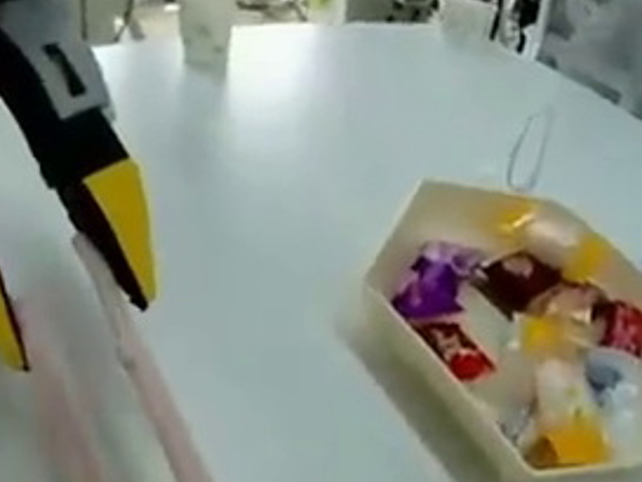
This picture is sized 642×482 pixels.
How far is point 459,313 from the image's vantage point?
0.23m

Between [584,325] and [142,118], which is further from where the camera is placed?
[142,118]

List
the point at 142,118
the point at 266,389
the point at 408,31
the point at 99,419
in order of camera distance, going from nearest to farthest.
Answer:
the point at 99,419 → the point at 266,389 → the point at 142,118 → the point at 408,31

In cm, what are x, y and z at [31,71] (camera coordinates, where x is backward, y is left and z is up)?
(-14.6, 9.7, 6.3)

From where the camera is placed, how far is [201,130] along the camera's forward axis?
0.40 metres

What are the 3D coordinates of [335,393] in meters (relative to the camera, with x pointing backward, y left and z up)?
(-0.212, -0.008, -0.066)

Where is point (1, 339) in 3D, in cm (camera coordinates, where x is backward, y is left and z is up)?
(-11.8, 9.0, -2.7)

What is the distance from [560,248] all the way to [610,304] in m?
0.05

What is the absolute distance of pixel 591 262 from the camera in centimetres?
26.5

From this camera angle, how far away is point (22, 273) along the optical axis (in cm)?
23.3

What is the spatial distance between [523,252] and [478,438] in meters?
0.14

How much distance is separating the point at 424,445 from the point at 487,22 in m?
0.91

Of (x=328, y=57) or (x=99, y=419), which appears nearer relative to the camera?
(x=99, y=419)

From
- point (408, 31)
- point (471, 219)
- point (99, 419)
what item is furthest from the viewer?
point (408, 31)

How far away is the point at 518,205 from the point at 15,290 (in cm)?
31.2

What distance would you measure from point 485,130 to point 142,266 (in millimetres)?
443

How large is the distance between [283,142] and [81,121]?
0.25 meters

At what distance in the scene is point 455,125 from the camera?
0.50 m

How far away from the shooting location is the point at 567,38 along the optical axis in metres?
1.71

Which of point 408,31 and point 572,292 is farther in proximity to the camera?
point 408,31

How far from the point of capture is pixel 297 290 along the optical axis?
261 mm

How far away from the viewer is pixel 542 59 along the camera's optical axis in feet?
5.97

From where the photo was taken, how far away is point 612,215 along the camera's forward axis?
1.370ft
